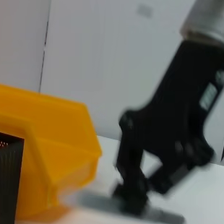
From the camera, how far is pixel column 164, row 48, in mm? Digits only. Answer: 873
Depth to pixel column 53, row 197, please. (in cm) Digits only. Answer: 47.5
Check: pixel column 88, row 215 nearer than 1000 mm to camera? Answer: Yes.
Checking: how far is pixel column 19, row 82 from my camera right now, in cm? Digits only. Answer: 85.7
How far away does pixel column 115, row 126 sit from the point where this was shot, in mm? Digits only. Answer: 925
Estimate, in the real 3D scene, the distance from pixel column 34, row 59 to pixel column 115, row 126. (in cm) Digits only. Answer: 21.5
